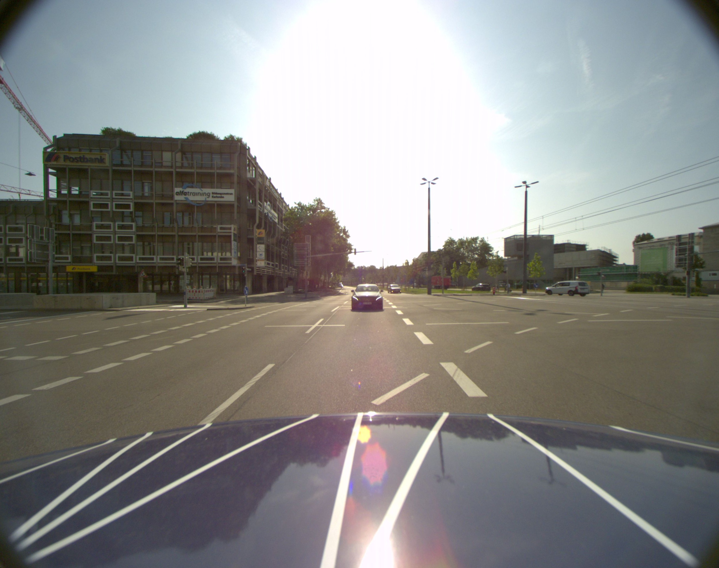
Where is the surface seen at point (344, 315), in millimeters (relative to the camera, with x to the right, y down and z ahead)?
(-843, 1439, 12717)

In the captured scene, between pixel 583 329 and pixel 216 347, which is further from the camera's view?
pixel 583 329

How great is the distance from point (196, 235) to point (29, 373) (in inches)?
1271

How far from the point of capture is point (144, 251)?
109 ft

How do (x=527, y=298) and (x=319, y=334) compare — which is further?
(x=527, y=298)

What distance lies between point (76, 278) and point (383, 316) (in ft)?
153

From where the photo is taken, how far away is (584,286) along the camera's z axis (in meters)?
28.2

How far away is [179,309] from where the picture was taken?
15.8 m

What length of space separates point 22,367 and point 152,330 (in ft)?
12.5

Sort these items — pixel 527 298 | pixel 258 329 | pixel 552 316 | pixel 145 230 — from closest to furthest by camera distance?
pixel 258 329 → pixel 552 316 → pixel 527 298 → pixel 145 230

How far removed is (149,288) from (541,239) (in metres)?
82.5

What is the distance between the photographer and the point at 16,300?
17.0 meters

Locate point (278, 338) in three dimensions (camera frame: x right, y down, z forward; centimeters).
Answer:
(-256, 160, 783)

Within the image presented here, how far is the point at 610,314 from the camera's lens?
11935 millimetres

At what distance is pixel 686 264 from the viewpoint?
30711 mm

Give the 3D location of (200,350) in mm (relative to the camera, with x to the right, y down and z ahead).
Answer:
(-4174, 1671, 6580)

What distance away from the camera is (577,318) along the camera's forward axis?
1072 cm

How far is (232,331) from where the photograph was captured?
8.99 meters

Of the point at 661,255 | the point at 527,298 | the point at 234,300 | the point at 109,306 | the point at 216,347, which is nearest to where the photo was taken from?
the point at 216,347

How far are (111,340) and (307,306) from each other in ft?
36.2

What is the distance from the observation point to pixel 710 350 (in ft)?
19.1

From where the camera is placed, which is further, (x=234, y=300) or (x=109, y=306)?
(x=234, y=300)

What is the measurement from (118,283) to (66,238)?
10607 mm
